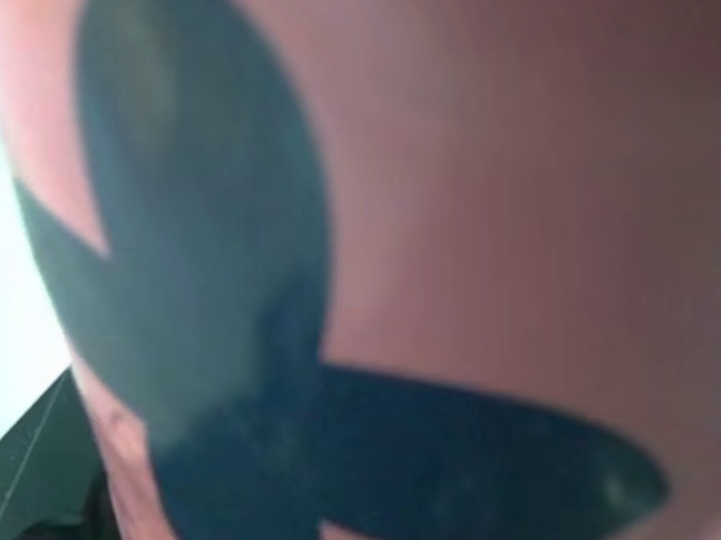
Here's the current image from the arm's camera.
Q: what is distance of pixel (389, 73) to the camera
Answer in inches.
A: 1.6 inches
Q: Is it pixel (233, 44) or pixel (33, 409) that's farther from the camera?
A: Pixel (33, 409)
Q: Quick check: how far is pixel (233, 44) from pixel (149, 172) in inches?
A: 0.4 inches
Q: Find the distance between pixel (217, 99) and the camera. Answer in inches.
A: 1.7 inches
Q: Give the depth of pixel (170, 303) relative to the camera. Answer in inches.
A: 2.0 inches
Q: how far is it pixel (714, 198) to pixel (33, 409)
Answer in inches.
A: 2.4 inches
